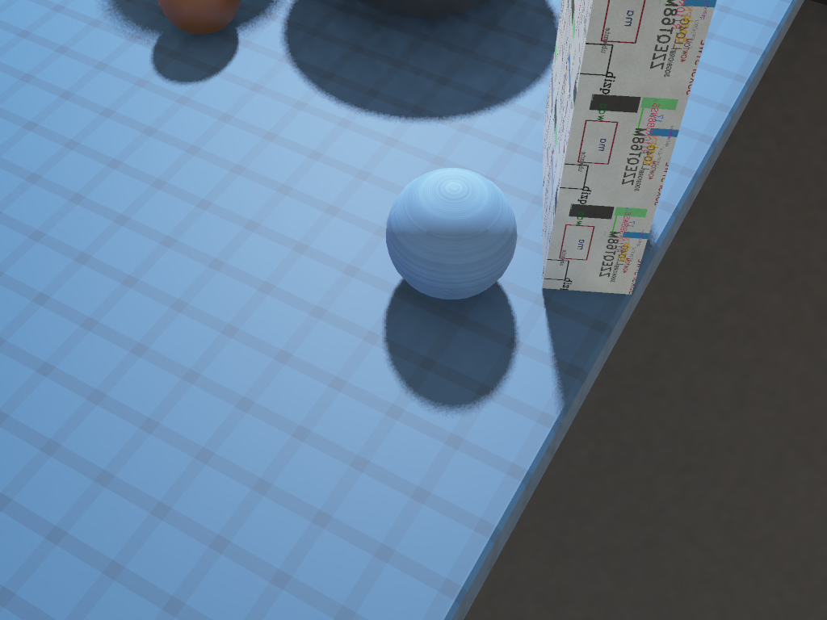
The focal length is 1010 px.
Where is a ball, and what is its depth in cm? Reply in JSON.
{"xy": [451, 233], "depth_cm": 38.1}
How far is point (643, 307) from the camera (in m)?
1.277
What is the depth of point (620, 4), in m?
0.312
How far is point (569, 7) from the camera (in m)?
0.389
